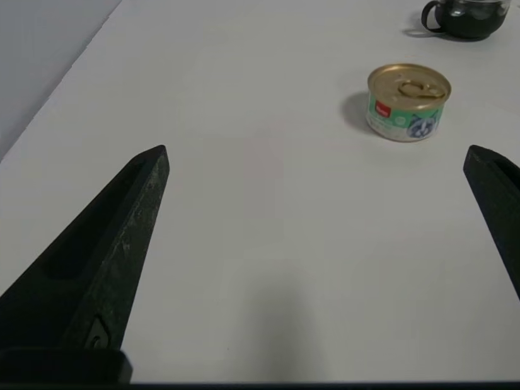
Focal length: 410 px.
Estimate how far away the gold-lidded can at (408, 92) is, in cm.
36.3
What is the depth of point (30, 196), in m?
0.316
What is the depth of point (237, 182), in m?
0.317
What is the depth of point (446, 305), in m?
0.239
